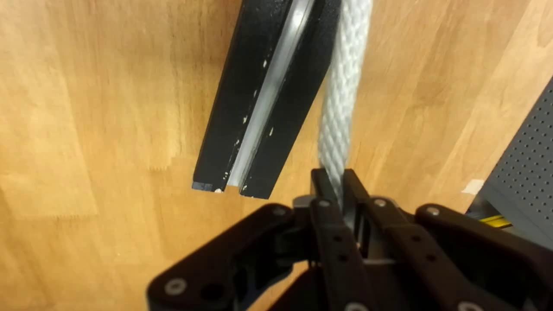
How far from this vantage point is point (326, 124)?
0.157m

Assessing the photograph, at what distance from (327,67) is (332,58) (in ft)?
0.244

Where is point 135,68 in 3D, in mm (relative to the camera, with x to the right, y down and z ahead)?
(-115, -72, 256)

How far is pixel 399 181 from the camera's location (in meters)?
0.376

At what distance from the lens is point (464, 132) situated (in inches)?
13.68

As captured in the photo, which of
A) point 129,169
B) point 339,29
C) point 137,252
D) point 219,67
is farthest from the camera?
point 137,252

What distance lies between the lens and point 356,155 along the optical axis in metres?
0.343

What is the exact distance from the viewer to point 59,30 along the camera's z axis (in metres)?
0.232

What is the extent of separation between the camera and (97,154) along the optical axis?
29.4 centimetres

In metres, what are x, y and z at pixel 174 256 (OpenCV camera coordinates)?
(-0.127, 0.122, 0.389)

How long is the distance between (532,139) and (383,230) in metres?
0.961

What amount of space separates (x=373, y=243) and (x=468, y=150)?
1.012 feet

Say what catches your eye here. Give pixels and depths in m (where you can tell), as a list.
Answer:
- rope (348, 80)
- bench (108, 130): 0.282 m
- bar (268, 97): 0.227 m

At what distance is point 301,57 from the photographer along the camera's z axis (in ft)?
0.703

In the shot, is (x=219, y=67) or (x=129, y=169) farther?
(x=129, y=169)

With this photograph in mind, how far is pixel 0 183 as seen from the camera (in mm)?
295

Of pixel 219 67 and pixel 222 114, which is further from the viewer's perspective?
pixel 219 67

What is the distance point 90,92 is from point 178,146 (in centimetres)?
8.3
